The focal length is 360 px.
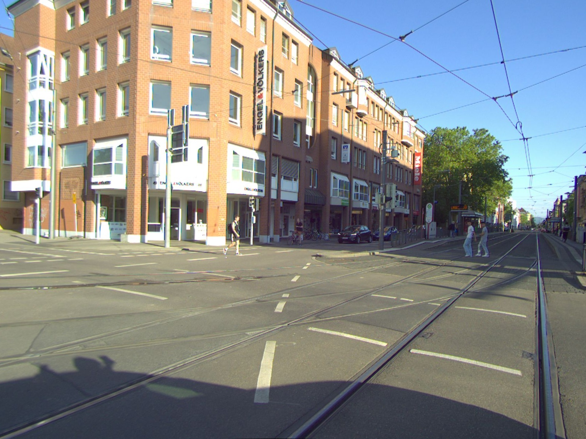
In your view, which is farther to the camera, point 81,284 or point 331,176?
point 331,176

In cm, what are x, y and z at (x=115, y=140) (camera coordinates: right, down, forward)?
(-1102, -471, 2193)

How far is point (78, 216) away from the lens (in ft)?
79.6

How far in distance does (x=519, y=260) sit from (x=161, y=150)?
19179 millimetres

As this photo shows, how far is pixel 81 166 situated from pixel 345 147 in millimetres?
23851

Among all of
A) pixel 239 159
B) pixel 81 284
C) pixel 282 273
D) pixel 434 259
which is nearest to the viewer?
pixel 81 284

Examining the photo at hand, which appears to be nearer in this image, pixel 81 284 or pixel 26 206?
pixel 81 284

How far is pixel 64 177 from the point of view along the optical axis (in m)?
25.1

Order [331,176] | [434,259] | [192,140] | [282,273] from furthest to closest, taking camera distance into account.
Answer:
[331,176] > [192,140] > [434,259] > [282,273]

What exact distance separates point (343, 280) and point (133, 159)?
17603mm

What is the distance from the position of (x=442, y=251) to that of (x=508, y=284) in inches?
373

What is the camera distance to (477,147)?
69.8 m

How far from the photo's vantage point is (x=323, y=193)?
1387 inches

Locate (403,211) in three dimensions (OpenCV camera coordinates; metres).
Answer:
(18.43, -1.26, 61.20)

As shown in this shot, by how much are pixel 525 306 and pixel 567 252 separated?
15761 mm

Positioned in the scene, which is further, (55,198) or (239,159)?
(55,198)

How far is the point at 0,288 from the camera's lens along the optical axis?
6.72 metres

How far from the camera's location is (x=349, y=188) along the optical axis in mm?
40158

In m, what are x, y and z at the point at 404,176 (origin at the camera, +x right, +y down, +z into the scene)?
(17.54, -6.56, 57.91)

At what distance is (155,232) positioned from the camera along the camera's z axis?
24733 millimetres

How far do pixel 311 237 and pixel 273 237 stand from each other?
4.77 meters

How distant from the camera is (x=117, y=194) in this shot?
28.4 meters

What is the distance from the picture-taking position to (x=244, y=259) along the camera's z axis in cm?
1317
